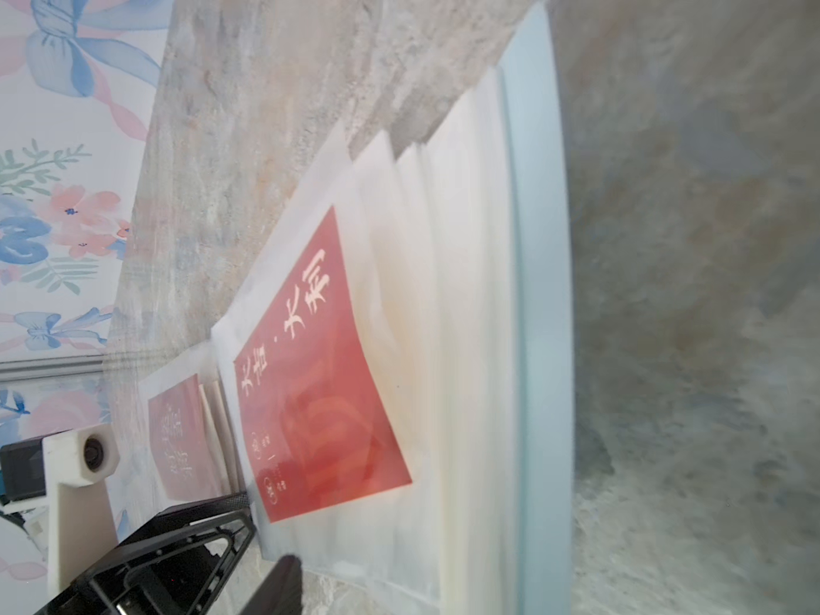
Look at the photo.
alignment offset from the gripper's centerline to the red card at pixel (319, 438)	Left 4.5 cm / down 3.7 cm
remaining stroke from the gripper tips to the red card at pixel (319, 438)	9.7 cm
